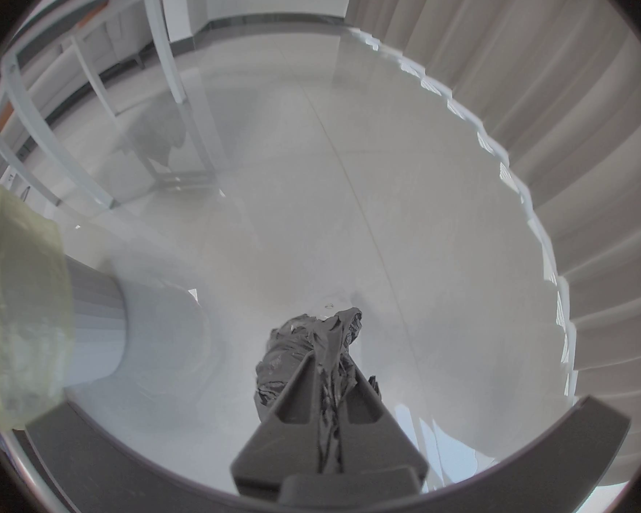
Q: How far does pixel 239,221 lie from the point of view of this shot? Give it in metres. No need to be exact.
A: 0.31 metres
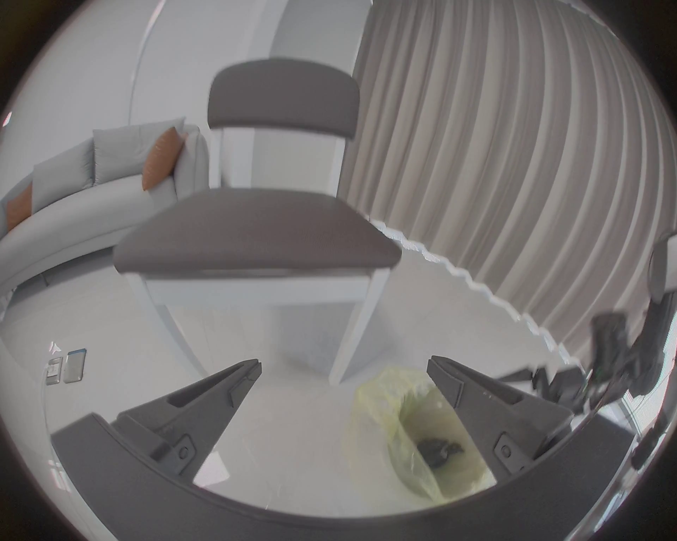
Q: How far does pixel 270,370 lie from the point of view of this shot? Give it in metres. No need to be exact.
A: 0.40 metres
